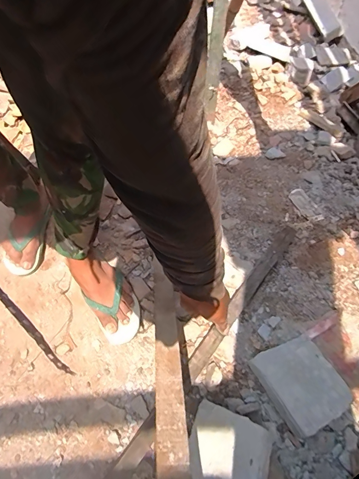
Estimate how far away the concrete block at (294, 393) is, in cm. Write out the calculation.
Edge pixels: (274, 347), (328, 423)
True size ≈ 19.2 cm
Apparent size = √((328 − 274)² + (423 − 347)²) = 93 px
Focal length ≈ 320 px
Distance = focal length × true size / apparent size = 320 × 19.2 / 93 = 66.1 cm
